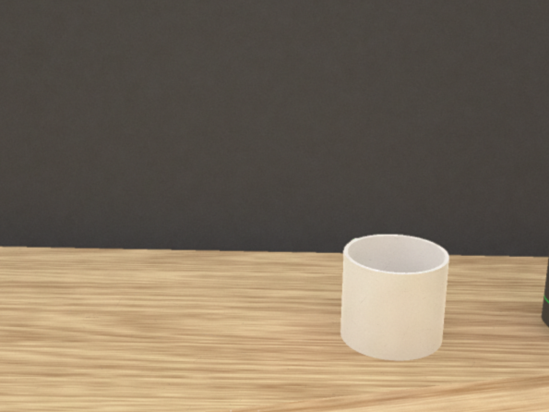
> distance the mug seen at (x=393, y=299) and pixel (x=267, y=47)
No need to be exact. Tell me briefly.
345 millimeters
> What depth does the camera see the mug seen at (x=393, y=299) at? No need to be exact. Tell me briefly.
Depth: 623 millimeters.
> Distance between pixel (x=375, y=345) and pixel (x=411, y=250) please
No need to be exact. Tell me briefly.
100 millimeters or so.
